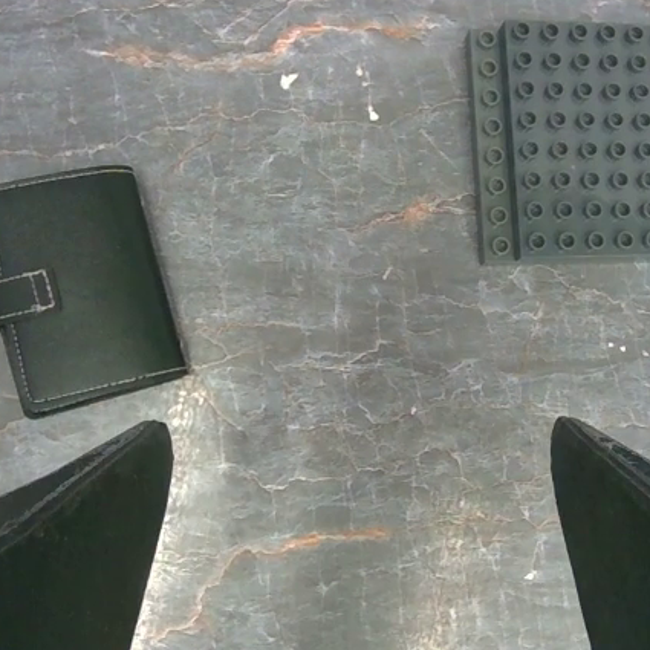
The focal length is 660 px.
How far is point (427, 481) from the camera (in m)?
0.342
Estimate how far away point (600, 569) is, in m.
0.118
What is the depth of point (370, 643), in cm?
33.2
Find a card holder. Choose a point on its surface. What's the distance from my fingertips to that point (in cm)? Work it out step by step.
Where the fingertips would meet: pixel (358, 435), depth: about 14.9 cm
Card holder: pixel (74, 292), depth: about 30.1 cm
Forward = object depth - fingertip depth = 30.1 - 14.9 = 15.2 cm
Right of the fingertips: about -13.2 cm
Down from the fingertips: about -4.6 cm
Total distance = sqrt(forward^2 + right^2 + down^2) = sqrt(15.2^2 + (-13.2)^2 + (-4.6)^2) = 20.7 cm
